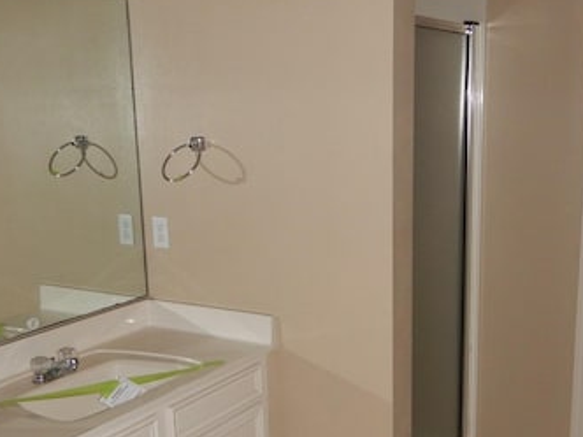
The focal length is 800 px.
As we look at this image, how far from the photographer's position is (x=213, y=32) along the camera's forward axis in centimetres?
260

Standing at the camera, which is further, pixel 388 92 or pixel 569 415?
pixel 569 415

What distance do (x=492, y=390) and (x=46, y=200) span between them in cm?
196

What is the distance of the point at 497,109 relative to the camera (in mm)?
3173

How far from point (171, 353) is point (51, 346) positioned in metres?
0.36

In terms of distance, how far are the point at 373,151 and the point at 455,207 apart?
0.93 meters

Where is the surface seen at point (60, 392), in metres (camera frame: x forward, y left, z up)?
(2.27, 0.65, -0.49)

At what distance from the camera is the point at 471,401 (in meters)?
3.37

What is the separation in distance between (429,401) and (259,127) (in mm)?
1298

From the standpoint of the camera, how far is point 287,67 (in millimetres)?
2479

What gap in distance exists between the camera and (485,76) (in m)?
3.17

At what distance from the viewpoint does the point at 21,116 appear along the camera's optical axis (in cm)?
249

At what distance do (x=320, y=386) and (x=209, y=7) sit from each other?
126cm

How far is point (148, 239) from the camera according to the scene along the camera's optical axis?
9.39 ft

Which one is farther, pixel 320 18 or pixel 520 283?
pixel 520 283

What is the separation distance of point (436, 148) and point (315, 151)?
27.3 inches

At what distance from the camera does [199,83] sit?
2.66 meters

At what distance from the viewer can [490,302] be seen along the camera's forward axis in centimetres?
328

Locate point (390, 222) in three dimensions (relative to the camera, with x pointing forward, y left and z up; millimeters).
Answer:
(2357, -294, -11)

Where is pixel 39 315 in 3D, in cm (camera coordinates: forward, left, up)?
(251, 78, -30)
